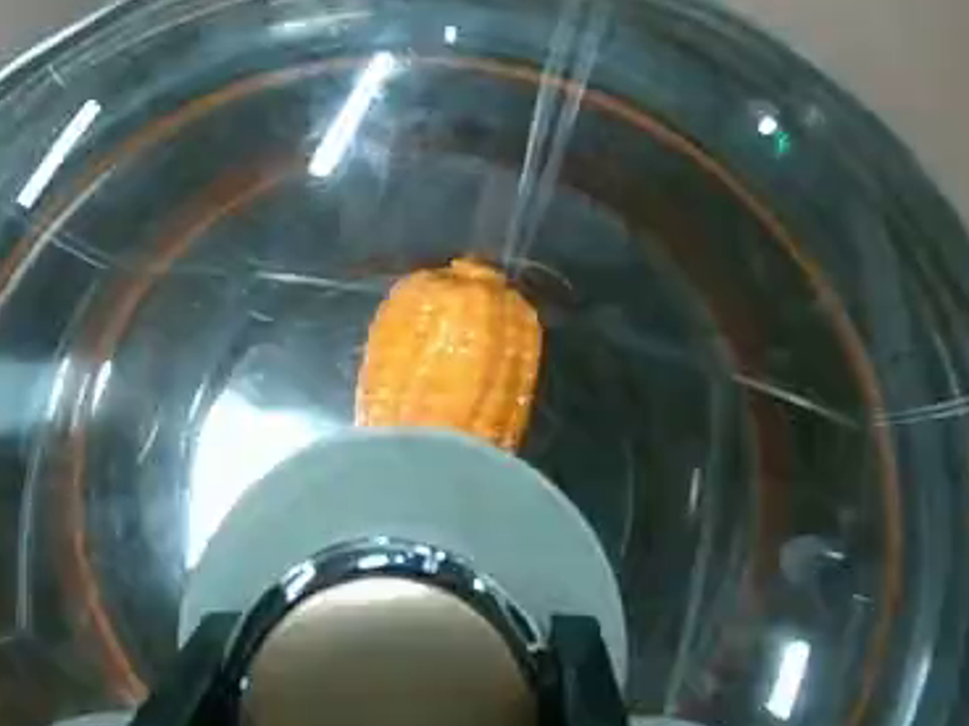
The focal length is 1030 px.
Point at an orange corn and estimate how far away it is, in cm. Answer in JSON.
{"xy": [446, 351], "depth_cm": 26.2}
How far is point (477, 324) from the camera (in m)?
0.263
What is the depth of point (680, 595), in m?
0.273
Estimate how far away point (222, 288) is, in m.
0.267
